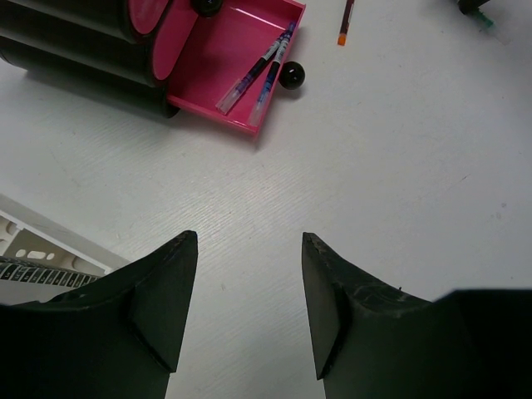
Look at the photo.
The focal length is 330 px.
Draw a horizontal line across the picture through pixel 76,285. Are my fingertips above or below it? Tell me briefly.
In the picture, the fingertips are above pixel 76,285.
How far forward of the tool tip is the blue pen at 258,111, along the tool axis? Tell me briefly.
22.8 cm forward.
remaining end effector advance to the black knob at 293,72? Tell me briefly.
Something like 25.7 cm.
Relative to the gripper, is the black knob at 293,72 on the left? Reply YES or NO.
NO
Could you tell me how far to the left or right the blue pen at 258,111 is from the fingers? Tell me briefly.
About 0.2 cm right.
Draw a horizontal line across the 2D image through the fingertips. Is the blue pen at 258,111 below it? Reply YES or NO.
NO.
